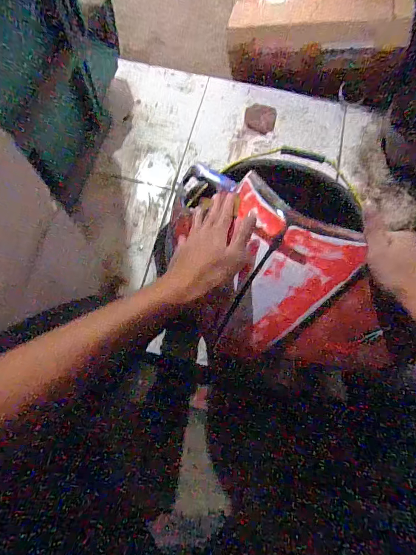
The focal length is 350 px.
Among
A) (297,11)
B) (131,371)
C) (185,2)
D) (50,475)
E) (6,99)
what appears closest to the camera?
(50,475)

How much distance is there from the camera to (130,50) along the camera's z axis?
1.394 m

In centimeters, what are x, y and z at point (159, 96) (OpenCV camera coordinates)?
(-13.7, -51.3, 98.0)

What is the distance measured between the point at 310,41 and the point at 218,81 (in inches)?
10.41

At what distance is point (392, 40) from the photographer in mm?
846

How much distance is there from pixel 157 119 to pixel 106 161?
0.647ft

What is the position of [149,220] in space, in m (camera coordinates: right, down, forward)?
(-0.142, -0.139, 0.839)

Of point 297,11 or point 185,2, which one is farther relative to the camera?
point 185,2

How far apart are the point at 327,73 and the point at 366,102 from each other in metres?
0.131

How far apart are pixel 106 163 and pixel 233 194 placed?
0.537 metres

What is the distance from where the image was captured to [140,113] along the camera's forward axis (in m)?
0.947

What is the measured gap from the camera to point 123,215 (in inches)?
33.00

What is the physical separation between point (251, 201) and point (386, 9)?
77.4cm

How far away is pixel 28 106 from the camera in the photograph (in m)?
0.386

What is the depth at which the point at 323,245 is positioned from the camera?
389 mm

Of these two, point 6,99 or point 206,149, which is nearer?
point 6,99

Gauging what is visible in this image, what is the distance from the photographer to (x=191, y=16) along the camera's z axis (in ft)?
4.377

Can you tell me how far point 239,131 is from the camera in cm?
92.9

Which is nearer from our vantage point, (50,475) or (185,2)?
(50,475)

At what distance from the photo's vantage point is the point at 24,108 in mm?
381

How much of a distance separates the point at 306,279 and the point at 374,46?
805mm

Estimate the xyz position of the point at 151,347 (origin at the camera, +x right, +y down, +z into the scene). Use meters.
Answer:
(-0.055, 0.068, 0.337)

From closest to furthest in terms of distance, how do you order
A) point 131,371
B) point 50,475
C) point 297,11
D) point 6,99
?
point 50,475
point 131,371
point 6,99
point 297,11
